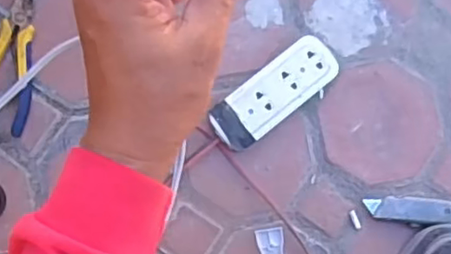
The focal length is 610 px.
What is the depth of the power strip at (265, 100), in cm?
69.8
